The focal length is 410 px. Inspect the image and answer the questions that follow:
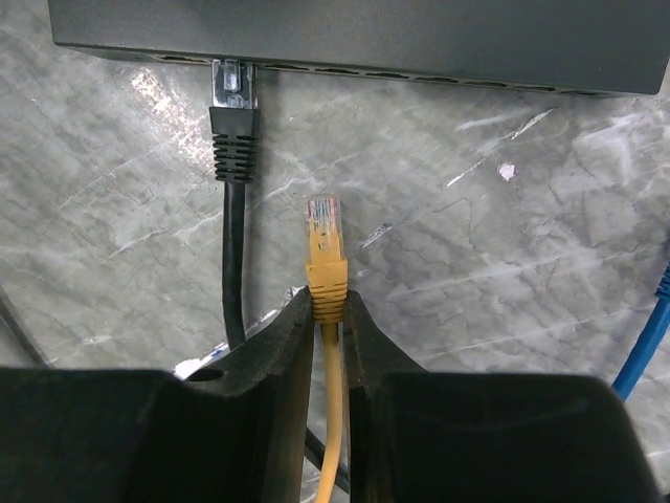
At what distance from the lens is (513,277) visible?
5.96 inches

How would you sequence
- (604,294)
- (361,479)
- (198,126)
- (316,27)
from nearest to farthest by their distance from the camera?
(361,479) → (316,27) → (198,126) → (604,294)

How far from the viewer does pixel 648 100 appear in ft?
0.44

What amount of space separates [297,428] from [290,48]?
9.4cm

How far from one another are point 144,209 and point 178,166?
0.064 ft

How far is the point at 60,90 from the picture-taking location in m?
0.13

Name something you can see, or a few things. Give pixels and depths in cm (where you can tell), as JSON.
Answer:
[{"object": "yellow plug", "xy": [325, 246], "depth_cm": 12.6}, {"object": "black cable", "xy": [232, 136]}, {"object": "switch", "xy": [356, 42], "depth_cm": 10.4}]

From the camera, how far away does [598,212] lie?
0.474ft

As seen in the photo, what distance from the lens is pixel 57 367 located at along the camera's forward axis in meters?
0.16

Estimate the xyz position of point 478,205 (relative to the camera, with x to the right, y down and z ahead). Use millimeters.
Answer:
(47, -15, 143)

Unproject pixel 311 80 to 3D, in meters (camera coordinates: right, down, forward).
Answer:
(-0.010, -0.053, 0.130)

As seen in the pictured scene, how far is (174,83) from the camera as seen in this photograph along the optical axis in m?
0.13

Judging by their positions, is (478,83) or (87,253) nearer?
(478,83)

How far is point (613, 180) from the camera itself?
141 mm

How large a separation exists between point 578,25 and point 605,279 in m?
0.09

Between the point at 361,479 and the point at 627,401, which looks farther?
the point at 627,401

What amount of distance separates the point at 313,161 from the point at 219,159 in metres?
0.03

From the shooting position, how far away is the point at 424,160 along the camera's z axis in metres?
0.14
